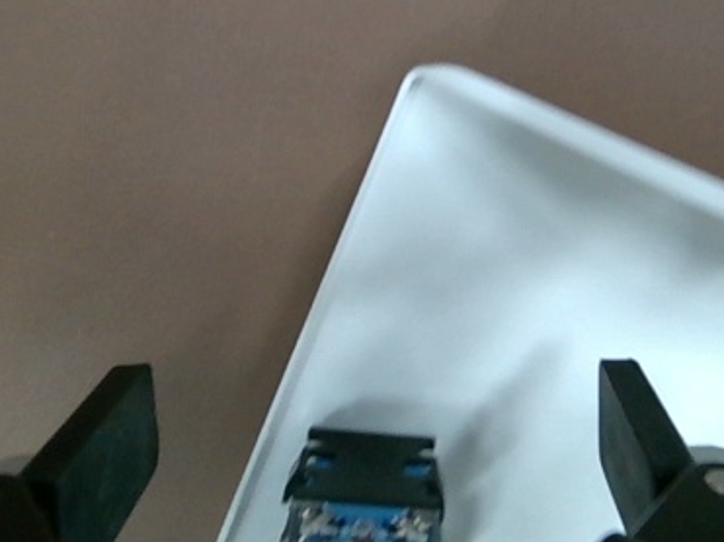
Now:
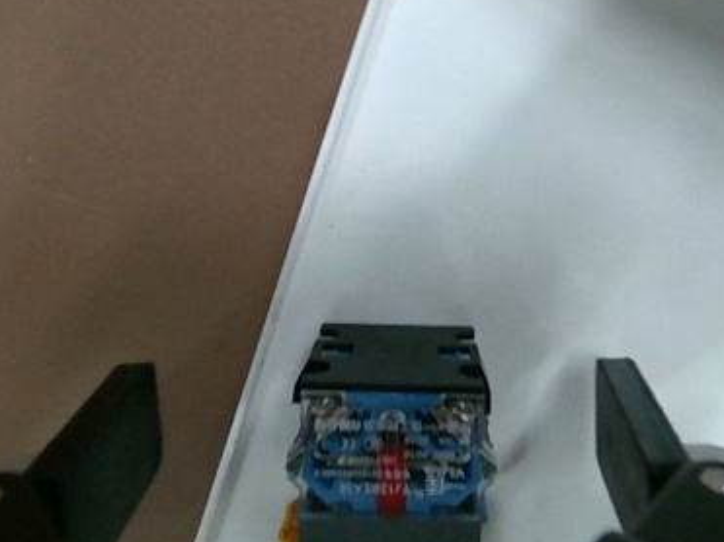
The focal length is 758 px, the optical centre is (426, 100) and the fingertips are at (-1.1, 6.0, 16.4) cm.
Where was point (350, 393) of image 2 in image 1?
[329, 503]
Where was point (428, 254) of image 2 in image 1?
[403, 372]
